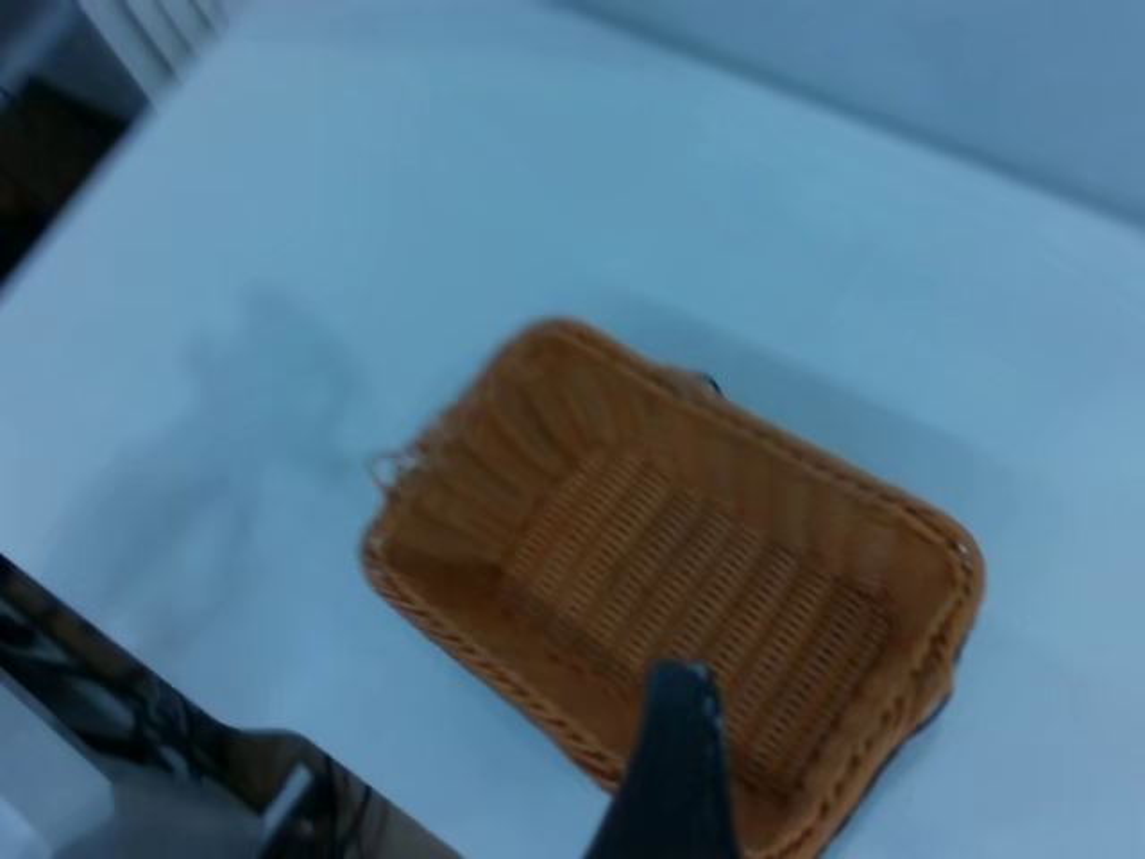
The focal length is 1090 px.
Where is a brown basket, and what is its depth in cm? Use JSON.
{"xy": [594, 519], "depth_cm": 69.8}
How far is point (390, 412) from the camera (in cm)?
80.7
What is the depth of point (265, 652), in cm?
75.3
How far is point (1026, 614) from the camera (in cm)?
65.7
